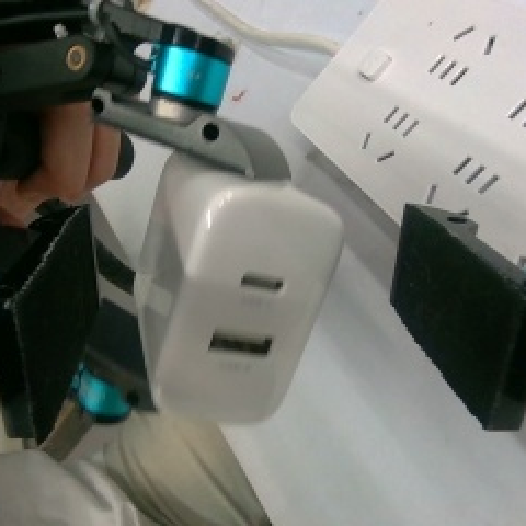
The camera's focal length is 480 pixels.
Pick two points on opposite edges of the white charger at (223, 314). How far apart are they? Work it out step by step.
Physical span ≈ 4.7 cm
Edge pixels: (197, 416), (258, 183)
Apparent span = √((258 - 197)² + (416 - 183)²) = 241 px
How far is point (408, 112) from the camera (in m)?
0.195
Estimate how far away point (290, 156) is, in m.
0.279
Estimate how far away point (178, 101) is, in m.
0.095
